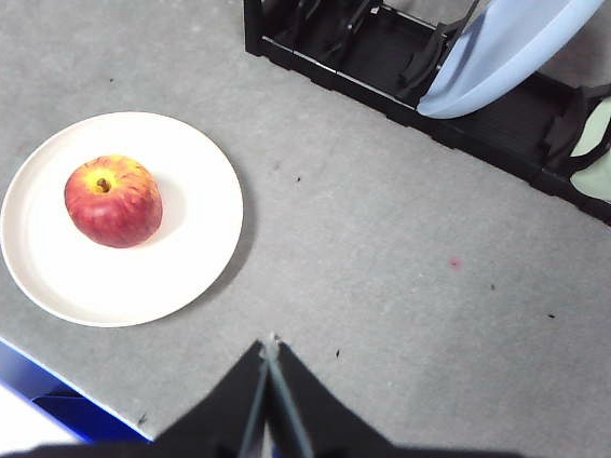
Q1. If a short strip of tape had to go all the way around its width, which is it less likely to reach around, the plate at (89, 283) or the apple?
A1. the plate

Q2. Would a negative result for the width of the plate at (89, 283) minus the width of the apple indicate a calculation mistake?
A2. yes

